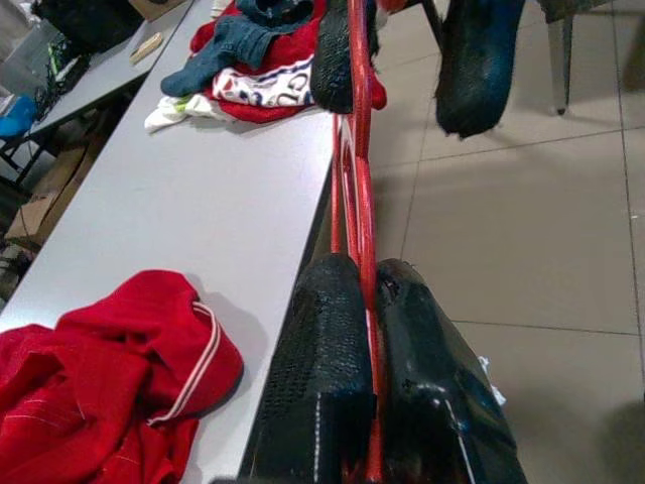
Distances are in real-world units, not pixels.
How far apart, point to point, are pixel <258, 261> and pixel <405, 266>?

0.399 metres

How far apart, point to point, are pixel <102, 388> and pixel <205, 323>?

0.105 metres

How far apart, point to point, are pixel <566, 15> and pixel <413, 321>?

1.186 metres

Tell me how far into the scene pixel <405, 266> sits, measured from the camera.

0.079 metres

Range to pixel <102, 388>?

0.371 metres

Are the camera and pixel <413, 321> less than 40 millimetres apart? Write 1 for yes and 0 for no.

0

